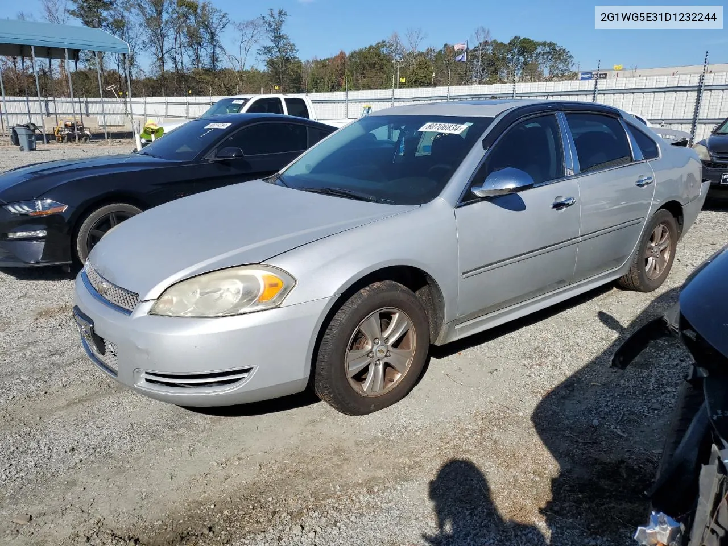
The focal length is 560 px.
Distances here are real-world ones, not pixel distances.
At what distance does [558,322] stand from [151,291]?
3.07 meters

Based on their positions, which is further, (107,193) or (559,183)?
(107,193)

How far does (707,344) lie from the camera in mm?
1615

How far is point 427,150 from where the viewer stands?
3.70 m

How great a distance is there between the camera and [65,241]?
17.0ft

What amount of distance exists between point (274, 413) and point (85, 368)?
4.74 feet

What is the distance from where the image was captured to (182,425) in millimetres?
3057

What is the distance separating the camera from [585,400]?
3279 millimetres

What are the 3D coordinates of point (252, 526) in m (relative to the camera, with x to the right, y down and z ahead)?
(-0.46, 1.05, 2.31)

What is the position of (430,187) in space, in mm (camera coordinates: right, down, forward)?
(399, -513, 3373)

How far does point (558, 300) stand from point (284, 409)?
6.87 feet

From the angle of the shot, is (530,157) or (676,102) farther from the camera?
(676,102)

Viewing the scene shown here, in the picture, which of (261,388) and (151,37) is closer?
(261,388)

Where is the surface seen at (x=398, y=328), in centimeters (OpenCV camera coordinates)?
(19, 31, 310)

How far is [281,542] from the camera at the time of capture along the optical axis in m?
2.23

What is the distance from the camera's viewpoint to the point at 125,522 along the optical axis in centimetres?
235

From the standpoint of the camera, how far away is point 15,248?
508cm

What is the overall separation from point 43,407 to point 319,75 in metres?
56.0

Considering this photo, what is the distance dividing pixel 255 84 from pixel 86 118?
27351 mm

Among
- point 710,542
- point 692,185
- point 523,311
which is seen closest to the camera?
point 710,542

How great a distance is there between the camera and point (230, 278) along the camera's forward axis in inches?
105

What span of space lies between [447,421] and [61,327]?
10.4 ft

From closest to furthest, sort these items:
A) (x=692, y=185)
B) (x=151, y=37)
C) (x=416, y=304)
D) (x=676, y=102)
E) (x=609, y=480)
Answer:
(x=609, y=480)
(x=416, y=304)
(x=692, y=185)
(x=676, y=102)
(x=151, y=37)
